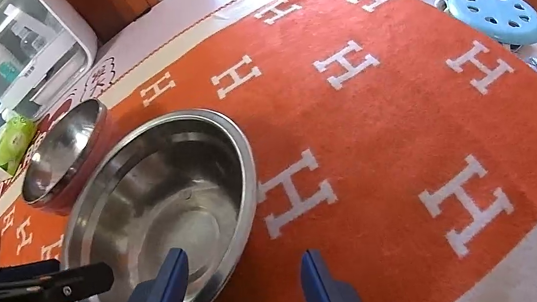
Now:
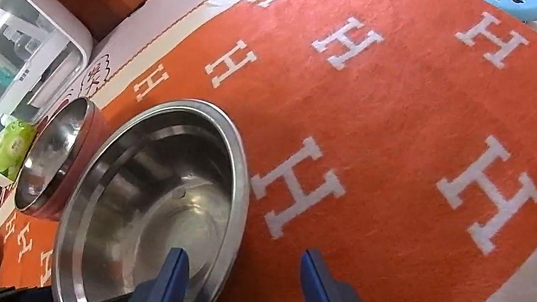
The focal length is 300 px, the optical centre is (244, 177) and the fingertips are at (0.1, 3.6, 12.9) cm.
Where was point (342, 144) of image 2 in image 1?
[337, 157]
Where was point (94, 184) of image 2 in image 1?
[105, 182]
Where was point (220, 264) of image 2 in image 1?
[226, 262]
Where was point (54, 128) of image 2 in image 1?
[63, 126]
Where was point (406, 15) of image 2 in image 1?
[402, 41]
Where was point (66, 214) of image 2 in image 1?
[76, 209]
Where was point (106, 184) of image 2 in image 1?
[116, 183]
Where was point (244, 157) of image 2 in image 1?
[253, 165]
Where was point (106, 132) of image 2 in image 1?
[117, 134]
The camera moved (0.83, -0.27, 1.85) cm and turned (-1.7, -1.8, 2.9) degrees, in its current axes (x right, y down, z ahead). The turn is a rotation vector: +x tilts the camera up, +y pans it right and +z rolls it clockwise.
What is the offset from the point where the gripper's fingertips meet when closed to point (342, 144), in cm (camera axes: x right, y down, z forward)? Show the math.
Match in image 1: (337, 157)
Lens distortion: small
Corrected for the turn = (337, 157) rotated by (1.7, 1.8, -2.9) degrees = (346, 143)
Shift in x = 346 - 342 = 4 px, too small to triangulate
Estimated depth ≈ 16.0 cm
Right of the camera ≈ 5.5 cm
Down from the camera ≈ -1.8 cm
From the fingertips = (right, down, depth) - fingertips = (5.5, -1.8, 16.0) - (0.1, 3.6, 12.9) = (5.4, -5.4, 3.1) cm
If I closed now, would that point be between the fingertips? no
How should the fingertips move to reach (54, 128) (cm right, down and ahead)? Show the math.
Match in image 1: (63, 126)
Lens distortion: too large to triangulate
Estimated depth ≈ 25.9 cm
Right of the camera ≈ -19.3 cm
Down from the camera ≈ -5.0 cm
From the fingertips = (right, down, depth) - fingertips = (-19.3, -5.0, 25.9) - (0.1, 3.6, 12.9) = (-19.4, -8.6, 13.0) cm
If I closed now, would that point be between the fingertips? no
